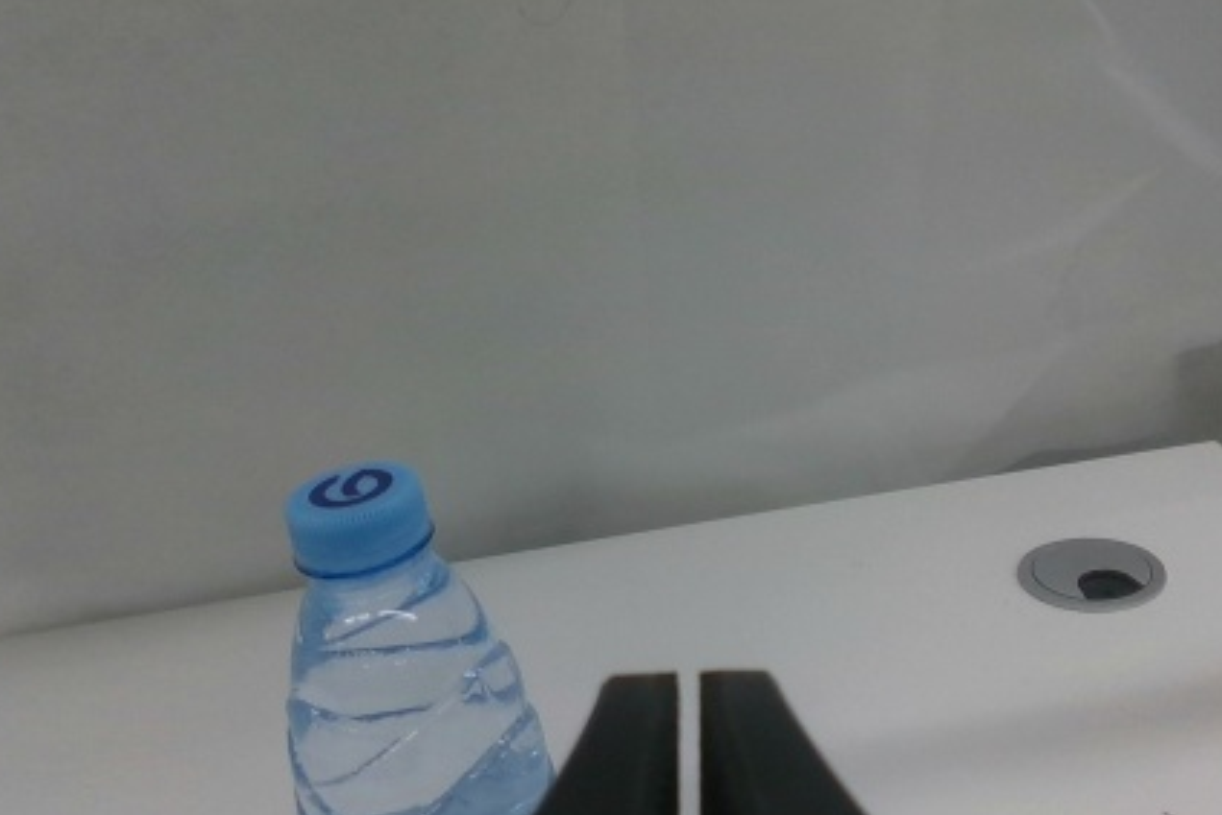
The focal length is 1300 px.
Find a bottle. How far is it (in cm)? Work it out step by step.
Position in the image: (422, 767)
Opposite edges: (289, 730), (516, 665)
Size in the image = √((516 − 289)² + (730 − 665)²) = 236 px
Actual size ≈ 5.5 cm
Distance from the camera = focal length × actual size ÷ size in the image = 1300 × 5.5 ÷ 236 = 30.3 cm
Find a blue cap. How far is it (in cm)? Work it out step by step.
Position in the image: (355, 511)
Opposite edges: (291, 538), (424, 500)
Size in the image = √((424 − 291)² + (538 − 500)²) = 138 px
Actual size ≈ 2.9 cm
Distance from the camera = focal length × actual size ÷ size in the image = 1300 × 2.9 ÷ 138 = 27.3 cm
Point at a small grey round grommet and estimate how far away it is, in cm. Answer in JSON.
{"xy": [1082, 574], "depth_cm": 53.2}
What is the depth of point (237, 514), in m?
0.602
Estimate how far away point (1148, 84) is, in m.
0.594
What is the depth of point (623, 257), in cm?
58.4
